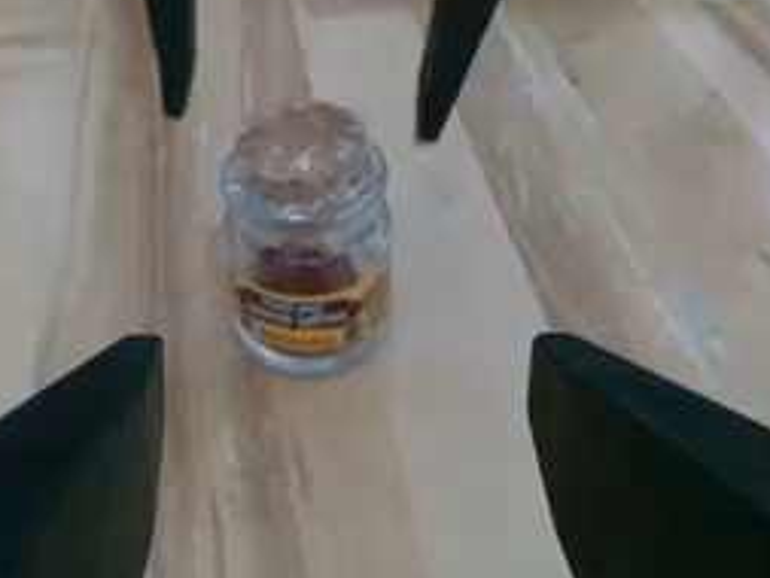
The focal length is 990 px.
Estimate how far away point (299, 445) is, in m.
0.236
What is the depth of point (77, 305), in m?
0.278
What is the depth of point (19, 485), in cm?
7.0
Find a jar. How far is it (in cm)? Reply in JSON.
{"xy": [308, 223], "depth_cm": 22.5}
